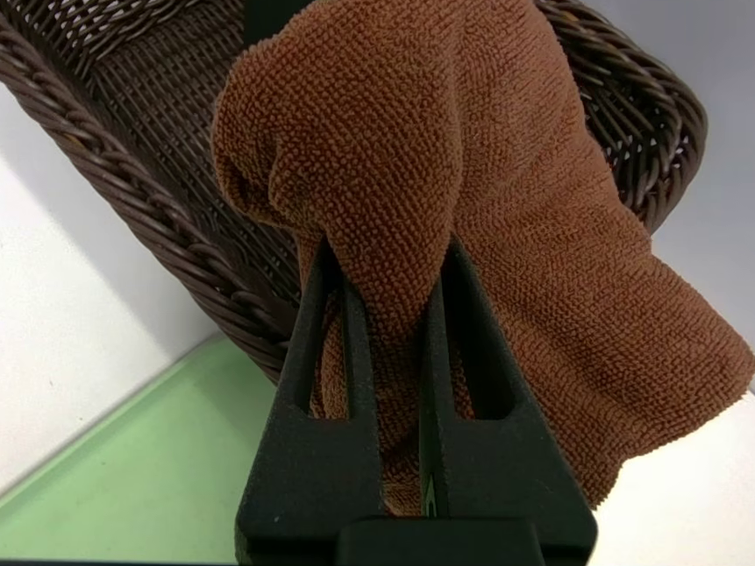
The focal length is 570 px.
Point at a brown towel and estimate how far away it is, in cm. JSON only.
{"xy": [403, 140], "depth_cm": 9.4}
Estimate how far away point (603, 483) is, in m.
0.114
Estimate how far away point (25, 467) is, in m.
0.233
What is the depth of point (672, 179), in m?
0.203
